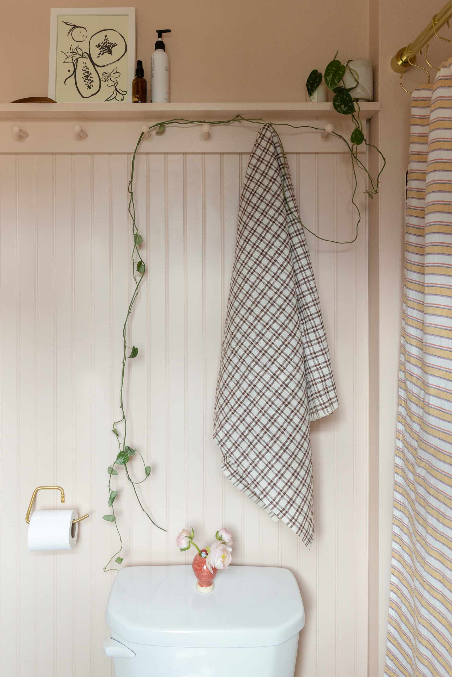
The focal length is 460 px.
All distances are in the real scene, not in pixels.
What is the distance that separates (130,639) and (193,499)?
320mm

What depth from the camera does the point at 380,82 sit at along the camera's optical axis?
1.05 m

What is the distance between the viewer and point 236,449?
1056 mm

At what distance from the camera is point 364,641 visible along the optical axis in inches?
45.2

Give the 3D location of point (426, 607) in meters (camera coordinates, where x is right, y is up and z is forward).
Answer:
(0.39, -0.52, 0.88)

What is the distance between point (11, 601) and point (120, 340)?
0.71 m

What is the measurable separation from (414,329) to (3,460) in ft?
3.38

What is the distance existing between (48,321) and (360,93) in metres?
0.92

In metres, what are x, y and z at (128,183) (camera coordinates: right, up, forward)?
(-0.24, 0.39, 1.14)

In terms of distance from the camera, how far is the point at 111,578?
1146 millimetres

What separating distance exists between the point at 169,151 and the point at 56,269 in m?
0.41

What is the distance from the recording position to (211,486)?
1147 mm

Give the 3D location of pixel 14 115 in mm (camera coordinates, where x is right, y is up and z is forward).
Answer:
(-508, 537, 1099)

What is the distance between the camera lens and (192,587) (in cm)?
105

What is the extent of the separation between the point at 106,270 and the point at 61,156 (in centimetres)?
31

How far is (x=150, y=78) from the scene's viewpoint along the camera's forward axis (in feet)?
3.65

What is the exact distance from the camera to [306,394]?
3.48 feet

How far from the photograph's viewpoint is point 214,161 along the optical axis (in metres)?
1.14
